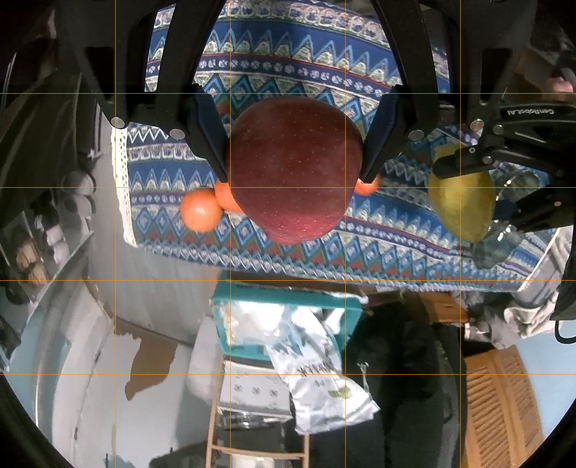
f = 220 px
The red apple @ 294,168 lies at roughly 79 mm from the camera.
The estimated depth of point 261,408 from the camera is 493 mm.
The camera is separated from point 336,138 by 81 mm.
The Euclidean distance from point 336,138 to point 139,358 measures 1707 mm.
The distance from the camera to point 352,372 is 493 mm.
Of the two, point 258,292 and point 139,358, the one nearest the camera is point 258,292.
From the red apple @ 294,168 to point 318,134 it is 17 mm.
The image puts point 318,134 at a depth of 78 mm.
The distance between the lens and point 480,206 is 119 mm.
